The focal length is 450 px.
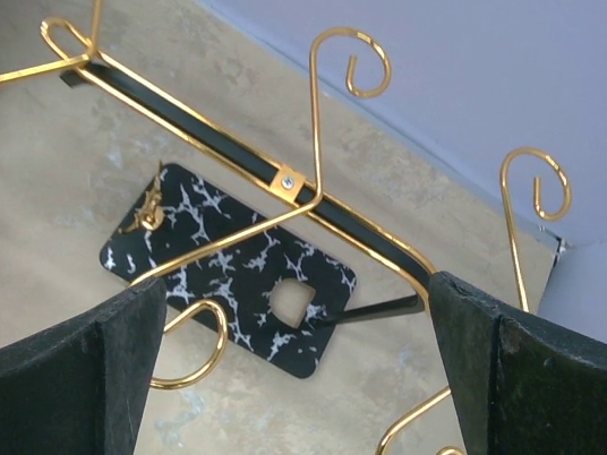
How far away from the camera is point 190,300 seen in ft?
1.55

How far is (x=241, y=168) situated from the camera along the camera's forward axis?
0.25 m

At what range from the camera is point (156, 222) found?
18.96 inches

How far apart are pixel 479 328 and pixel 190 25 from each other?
58.4 cm

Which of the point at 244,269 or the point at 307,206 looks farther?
the point at 244,269

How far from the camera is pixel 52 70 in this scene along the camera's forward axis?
0.759 feet

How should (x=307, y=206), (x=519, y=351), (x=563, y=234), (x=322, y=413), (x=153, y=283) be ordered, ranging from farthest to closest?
(x=563, y=234) > (x=322, y=413) > (x=307, y=206) > (x=153, y=283) > (x=519, y=351)

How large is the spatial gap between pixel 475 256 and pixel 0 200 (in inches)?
22.85

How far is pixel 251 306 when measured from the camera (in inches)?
19.26

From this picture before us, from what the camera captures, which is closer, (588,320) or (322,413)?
(322,413)

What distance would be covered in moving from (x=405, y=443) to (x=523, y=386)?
492 mm

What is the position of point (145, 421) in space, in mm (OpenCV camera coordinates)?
(-162, 199, 449)

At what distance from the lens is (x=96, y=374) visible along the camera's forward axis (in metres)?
0.10

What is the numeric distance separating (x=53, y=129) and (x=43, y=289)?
0.18 metres

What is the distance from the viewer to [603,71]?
43.8cm

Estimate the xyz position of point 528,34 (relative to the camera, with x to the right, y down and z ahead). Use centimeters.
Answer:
(22.5, -19.3, 44.3)

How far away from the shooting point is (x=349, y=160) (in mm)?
593
